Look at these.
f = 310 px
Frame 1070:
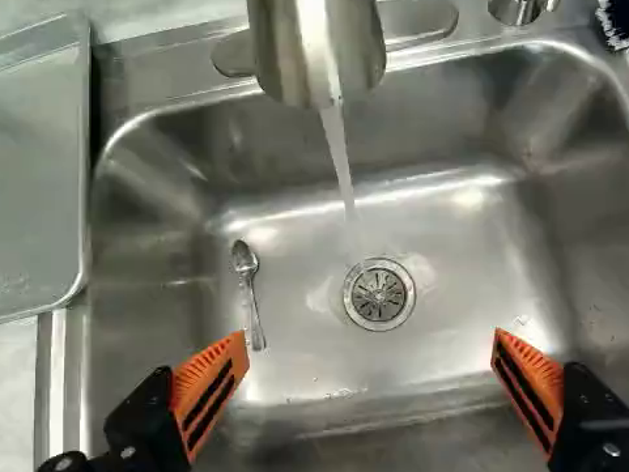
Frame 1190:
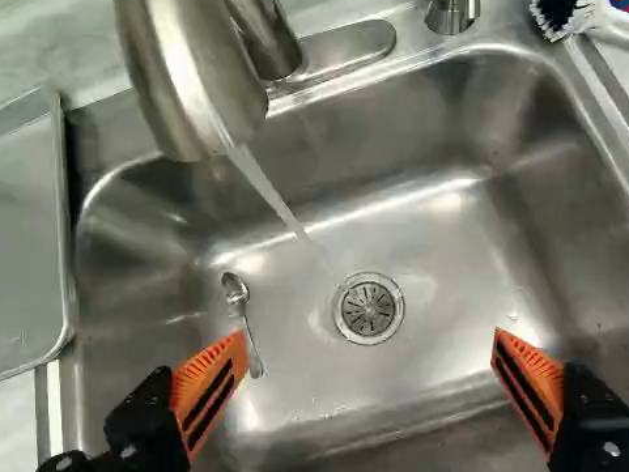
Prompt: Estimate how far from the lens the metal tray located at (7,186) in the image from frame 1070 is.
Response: Roughly 15 inches

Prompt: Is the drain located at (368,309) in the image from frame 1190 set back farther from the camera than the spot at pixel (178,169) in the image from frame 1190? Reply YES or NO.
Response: YES

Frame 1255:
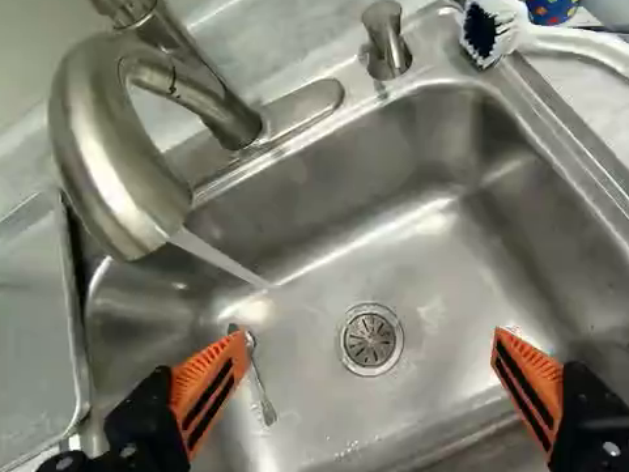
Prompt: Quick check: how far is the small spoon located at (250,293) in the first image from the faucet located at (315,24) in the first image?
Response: Roughly 17 inches

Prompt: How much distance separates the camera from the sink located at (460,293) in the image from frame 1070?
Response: Roughly 17 inches

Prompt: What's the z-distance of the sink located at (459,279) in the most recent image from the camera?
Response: Roughly 18 inches

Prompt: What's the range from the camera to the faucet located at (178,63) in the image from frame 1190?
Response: Roughly 5 inches

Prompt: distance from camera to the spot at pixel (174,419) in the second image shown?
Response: Roughly 5 inches

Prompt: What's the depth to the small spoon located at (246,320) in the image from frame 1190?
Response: Roughly 20 inches

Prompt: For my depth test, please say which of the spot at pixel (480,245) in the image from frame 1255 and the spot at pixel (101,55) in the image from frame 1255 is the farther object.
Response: The spot at pixel (480,245) in the image from frame 1255

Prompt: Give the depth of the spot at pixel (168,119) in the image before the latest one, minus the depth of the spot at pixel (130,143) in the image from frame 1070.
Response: -9 inches

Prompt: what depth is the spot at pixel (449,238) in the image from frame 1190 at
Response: Roughly 18 inches

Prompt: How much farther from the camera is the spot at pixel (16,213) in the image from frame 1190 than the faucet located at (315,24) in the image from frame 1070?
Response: 12 inches

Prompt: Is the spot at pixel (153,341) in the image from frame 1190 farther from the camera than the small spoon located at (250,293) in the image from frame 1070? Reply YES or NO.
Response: NO

